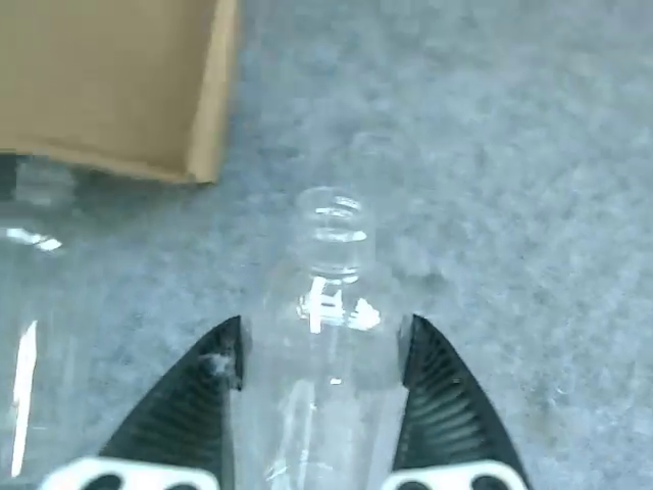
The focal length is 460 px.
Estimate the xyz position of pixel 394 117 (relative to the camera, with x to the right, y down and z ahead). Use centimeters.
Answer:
(2.4, -5.4, 19.3)

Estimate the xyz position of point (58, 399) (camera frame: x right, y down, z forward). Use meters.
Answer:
(-0.114, 0.063, 0.188)

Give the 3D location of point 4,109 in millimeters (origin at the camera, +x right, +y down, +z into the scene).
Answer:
(-127, -52, 174)

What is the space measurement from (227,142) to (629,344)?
0.20 meters

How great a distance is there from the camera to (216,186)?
0.19m

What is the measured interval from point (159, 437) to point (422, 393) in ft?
0.17

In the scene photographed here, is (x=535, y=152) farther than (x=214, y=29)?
Yes

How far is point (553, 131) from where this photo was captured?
0.664ft

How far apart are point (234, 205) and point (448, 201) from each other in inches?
3.59

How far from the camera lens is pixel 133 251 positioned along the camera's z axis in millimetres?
186

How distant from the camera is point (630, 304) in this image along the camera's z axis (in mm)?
214

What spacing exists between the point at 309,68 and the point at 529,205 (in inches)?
4.39

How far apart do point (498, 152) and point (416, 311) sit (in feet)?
0.26

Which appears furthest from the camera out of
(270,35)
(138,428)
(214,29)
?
(270,35)

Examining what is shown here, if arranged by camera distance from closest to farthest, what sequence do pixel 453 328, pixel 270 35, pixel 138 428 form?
1. pixel 138 428
2. pixel 270 35
3. pixel 453 328

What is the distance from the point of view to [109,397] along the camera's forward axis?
19.0 centimetres

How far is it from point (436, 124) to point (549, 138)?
52 millimetres

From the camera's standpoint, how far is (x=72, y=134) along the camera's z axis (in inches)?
7.00

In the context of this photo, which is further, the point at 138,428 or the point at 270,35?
the point at 270,35

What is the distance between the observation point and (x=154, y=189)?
184mm

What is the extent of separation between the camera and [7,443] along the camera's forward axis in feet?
0.61

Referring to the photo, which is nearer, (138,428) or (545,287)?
(138,428)

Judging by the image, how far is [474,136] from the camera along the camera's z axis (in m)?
0.20
